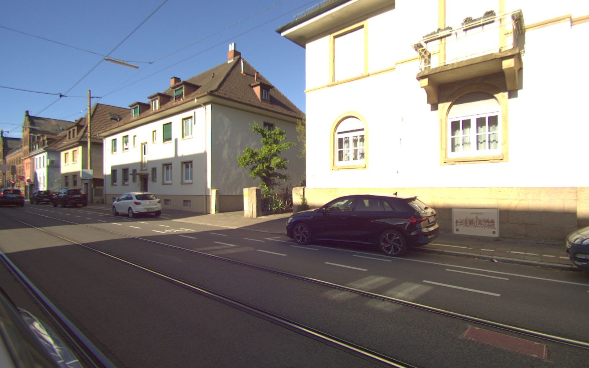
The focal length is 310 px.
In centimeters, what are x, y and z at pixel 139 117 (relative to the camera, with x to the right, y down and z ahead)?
(-1337, -563, 2728)

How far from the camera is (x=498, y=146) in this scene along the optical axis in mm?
9215

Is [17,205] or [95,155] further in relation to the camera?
[95,155]

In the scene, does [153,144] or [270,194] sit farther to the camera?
[153,144]

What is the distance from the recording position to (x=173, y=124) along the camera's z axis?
21.6 meters

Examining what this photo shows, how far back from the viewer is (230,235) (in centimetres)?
1136

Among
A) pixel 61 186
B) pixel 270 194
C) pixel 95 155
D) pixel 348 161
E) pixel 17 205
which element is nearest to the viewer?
pixel 348 161

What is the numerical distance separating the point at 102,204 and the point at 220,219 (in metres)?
20.4

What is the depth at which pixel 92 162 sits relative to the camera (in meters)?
36.4

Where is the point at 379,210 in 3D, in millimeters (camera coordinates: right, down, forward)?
(2494, 755, 8516)

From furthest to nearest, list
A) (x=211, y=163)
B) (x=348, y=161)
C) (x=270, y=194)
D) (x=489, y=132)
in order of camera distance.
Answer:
(x=211, y=163)
(x=270, y=194)
(x=348, y=161)
(x=489, y=132)

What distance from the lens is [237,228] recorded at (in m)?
13.4

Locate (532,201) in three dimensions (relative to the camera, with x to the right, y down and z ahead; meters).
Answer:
(6.43, 0.49, 8.11)

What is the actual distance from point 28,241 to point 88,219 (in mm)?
9064

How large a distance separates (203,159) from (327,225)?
12.4 metres

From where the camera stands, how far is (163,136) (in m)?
22.7

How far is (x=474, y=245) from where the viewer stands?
27.2 ft

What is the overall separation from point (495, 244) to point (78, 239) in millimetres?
12406

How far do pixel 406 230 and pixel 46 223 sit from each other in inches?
660

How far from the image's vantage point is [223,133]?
758 inches

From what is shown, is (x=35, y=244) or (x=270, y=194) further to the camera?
(x=270, y=194)

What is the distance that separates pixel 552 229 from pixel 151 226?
14.5 meters

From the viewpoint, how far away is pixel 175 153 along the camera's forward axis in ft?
69.9
